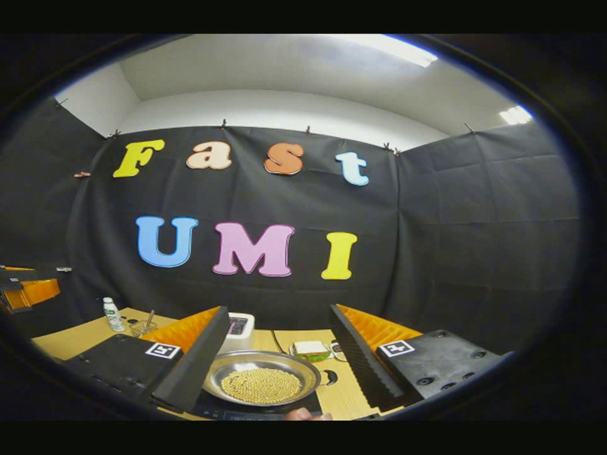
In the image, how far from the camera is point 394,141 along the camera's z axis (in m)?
1.135

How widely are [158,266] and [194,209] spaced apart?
15.51 inches

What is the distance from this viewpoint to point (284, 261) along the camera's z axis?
0.876 m

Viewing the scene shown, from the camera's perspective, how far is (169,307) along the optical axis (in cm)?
73.0

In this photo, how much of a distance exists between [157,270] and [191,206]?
16.50 inches

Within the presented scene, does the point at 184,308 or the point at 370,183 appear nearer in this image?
the point at 184,308

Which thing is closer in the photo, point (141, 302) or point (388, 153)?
point (141, 302)

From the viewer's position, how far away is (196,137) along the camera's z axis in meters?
0.839

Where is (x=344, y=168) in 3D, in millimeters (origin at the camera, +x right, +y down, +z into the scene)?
(239, -375, 1004)

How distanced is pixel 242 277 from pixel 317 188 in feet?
2.004

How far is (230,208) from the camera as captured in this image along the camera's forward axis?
85.0 centimetres

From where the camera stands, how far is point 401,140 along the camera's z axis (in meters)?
1.151

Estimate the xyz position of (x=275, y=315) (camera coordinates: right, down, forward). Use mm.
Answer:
(-127, 483, 839)

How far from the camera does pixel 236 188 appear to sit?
863mm

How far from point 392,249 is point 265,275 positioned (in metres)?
0.729

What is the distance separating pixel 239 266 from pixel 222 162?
60.5 cm

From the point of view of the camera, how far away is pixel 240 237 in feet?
2.753

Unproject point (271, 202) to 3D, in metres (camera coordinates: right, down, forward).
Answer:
(-0.147, -0.134, 0.889)

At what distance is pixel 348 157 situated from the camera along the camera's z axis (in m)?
1.019

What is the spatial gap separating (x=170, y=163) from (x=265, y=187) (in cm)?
57.6
